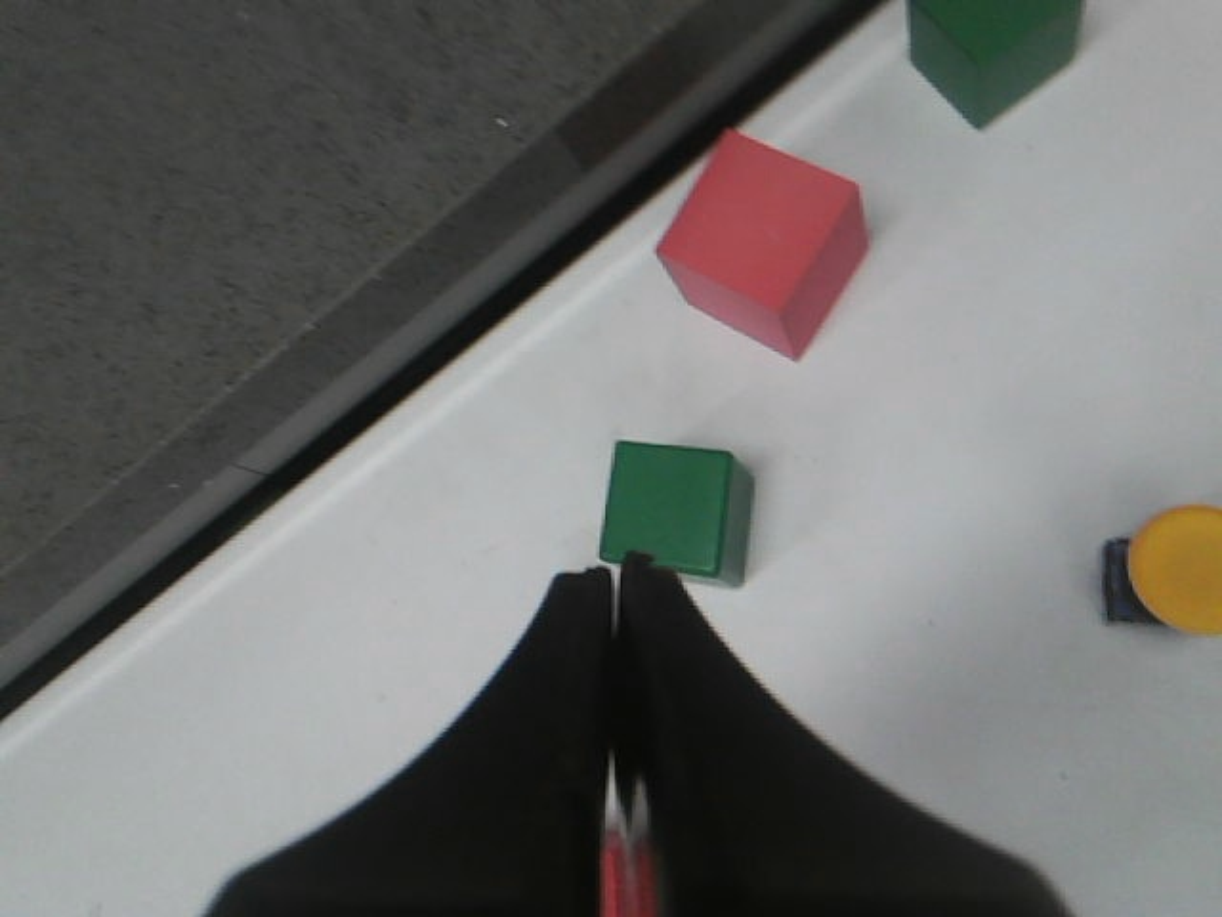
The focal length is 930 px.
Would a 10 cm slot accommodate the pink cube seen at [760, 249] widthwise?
yes
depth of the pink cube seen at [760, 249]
14.5 in
